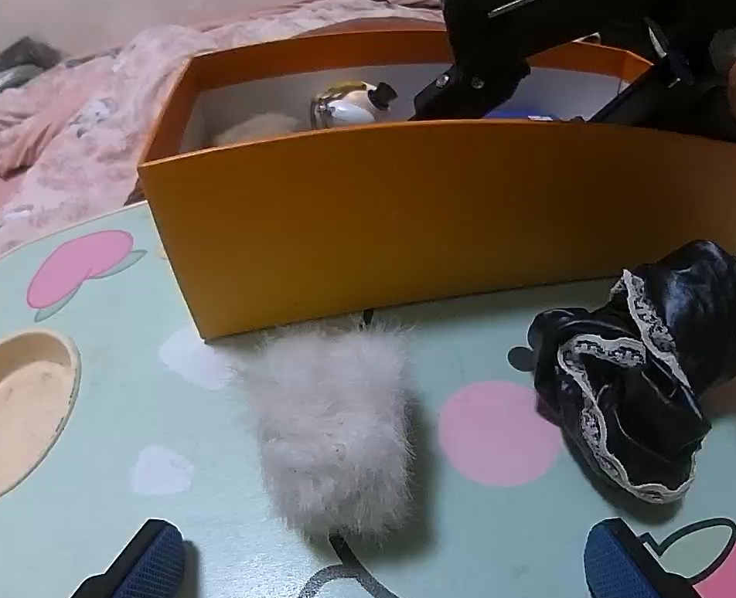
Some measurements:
Q1. Need to know the nearer one: the surface at (x=217, y=339) or the surface at (x=726, y=270).
A1. It's the surface at (x=726, y=270).

Q2. For my depth test, please say which of the surface at (x=256, y=5) and the surface at (x=79, y=302) is the farther object.
A2. The surface at (x=256, y=5) is farther.

Q3. Which is further into the scene, the surface at (x=110, y=222) or the table located at (x=0, y=542)?
A3. The surface at (x=110, y=222) is more distant.

Q4. For this image, determine the depth of the surface at (x=117, y=460).
A4. I'd say 12.0 centimeters.

Q5. Compute the depth of the surface at (x=534, y=249) in camera coordinates.
A5. The surface at (x=534, y=249) sits about 15.3 centimeters away.

